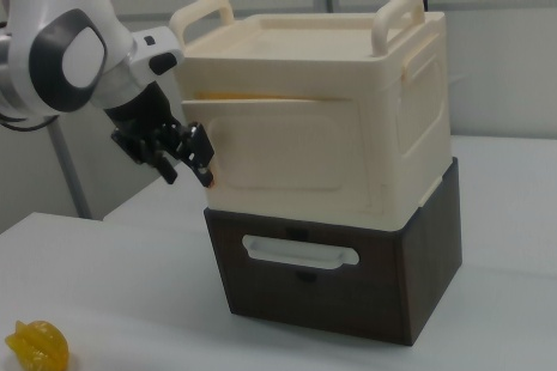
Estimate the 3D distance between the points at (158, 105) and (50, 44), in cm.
19.0
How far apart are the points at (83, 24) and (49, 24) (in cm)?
3.5
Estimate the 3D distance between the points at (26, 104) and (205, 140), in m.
0.250
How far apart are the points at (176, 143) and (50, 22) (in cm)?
24.1
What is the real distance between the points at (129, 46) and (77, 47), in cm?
10.8
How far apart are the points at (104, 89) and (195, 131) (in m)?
0.127
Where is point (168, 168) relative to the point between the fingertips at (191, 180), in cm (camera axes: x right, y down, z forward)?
-3.2, -1.7, -0.3
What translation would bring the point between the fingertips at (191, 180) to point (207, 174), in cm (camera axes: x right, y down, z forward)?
3.0, -0.3, -3.3
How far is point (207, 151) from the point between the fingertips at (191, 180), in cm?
7.8
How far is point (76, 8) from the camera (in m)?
0.780
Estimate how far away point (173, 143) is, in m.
0.962
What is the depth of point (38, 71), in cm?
73.8
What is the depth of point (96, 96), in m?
0.871
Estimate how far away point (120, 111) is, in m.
0.898
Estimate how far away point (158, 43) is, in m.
0.878
